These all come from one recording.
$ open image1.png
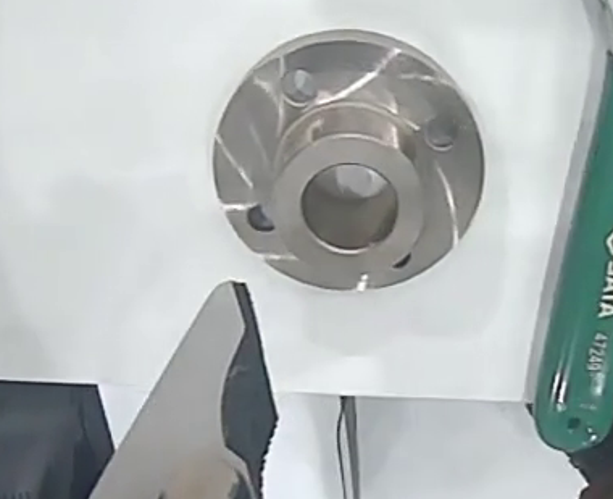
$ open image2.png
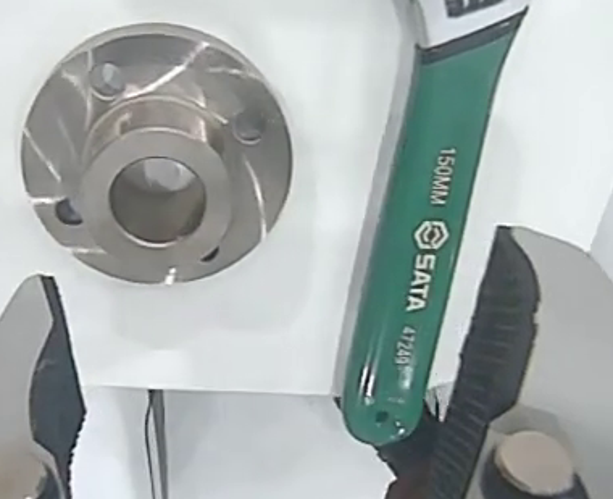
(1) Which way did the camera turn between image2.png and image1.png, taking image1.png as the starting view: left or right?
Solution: right
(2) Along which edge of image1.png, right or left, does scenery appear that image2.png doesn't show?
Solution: left
